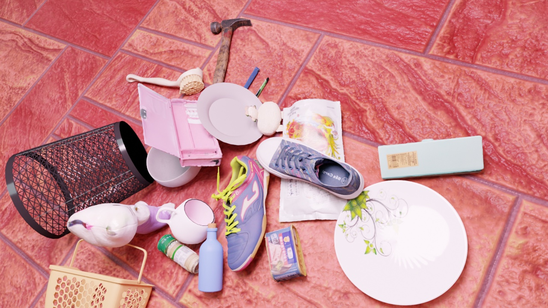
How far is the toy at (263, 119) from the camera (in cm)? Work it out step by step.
Edges: (245, 113), (282, 113)
True size: about 8.8 cm
Size in pixels = 282 - 245 = 37 px
Focal length: about 390 px
Distance from the camera = focal length * true size / size in pixels = 390 * 8.8 / 37 = 92.8 cm
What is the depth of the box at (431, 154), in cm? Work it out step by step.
Edges: (379, 161), (483, 152)
True size: about 20.0 cm
Size in pixels = sqrt((483 - 379)^2 + (161 - 152)^2) = 104 px
Distance from the camera = focal length * true size / size in pixels = 390 * 20.0 / 104 = 75.0 cm
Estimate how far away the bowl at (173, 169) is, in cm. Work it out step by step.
Edges: (147, 155), (196, 175)
True size: about 12.7 cm
Size in pixels = sqrt((196 - 147)^2 + (175 - 155)^2) = 53 px
Distance from the camera = focal length * true size / size in pixels = 390 * 12.7 / 53 = 93.5 cm
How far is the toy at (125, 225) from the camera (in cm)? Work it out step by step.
Edges: (67, 229), (164, 223)
True size: about 20.4 cm
Size in pixels = sqrt((164 - 67)^2 + (229 - 223)^2) = 97 px
Distance from the camera = focal length * true size / size in pixels = 390 * 20.4 / 97 = 82.0 cm
